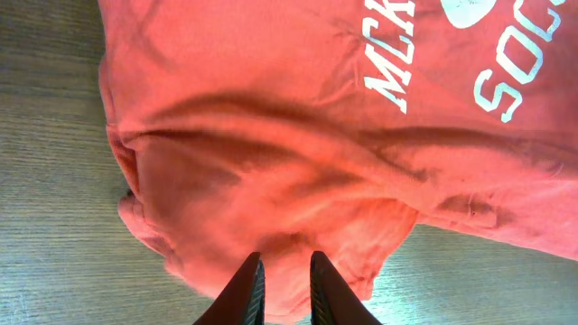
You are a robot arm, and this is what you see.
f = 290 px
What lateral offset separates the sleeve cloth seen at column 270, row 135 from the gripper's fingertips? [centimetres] left 1.0 centimetres
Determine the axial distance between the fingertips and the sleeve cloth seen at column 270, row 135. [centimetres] about 9.7 centimetres
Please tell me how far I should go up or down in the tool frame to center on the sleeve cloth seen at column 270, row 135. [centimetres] up 0.9 centimetres
